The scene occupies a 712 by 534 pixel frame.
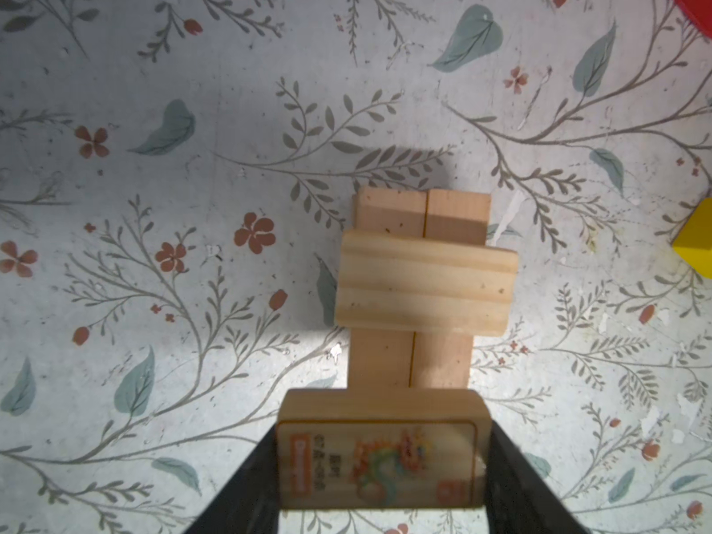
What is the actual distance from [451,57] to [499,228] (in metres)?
0.07

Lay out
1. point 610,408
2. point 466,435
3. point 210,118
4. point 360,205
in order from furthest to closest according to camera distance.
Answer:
point 610,408 → point 210,118 → point 360,205 → point 466,435

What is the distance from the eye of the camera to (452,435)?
8.2 centimetres

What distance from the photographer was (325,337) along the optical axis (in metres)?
0.14

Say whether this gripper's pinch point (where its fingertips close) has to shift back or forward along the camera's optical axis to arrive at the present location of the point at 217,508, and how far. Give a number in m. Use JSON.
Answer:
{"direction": "back", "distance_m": 0.031}

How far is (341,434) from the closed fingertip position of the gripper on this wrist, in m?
0.02

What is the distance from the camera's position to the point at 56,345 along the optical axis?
0.14 m

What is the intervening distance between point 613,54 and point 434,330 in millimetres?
148

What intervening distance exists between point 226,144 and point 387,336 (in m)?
0.10

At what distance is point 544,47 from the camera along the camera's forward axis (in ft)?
0.42

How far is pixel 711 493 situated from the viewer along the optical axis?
0.550ft

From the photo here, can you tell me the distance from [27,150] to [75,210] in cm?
2.5

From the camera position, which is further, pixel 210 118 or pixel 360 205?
pixel 210 118

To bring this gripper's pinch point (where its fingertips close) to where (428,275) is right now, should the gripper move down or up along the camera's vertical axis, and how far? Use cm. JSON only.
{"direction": "up", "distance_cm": 4.8}

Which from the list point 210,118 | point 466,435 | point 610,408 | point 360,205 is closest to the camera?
point 466,435

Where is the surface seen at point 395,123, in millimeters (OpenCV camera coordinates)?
(18, -59, 131)

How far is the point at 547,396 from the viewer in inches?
6.04

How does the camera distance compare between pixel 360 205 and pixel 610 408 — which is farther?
pixel 610 408

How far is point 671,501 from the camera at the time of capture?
0.549ft

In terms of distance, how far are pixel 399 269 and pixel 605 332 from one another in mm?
135

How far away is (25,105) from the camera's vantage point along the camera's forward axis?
126mm

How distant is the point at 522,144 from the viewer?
0.438 feet

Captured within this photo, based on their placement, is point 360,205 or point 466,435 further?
point 360,205

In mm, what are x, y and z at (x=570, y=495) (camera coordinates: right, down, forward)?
(125, 124, 163)

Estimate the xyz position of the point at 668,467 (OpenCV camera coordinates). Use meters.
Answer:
(0.188, 0.113, 0.163)

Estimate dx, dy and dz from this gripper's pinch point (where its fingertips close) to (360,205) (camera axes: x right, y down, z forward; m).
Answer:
(-0.006, -0.071, 0.014)

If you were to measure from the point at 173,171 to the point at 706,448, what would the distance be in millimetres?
321
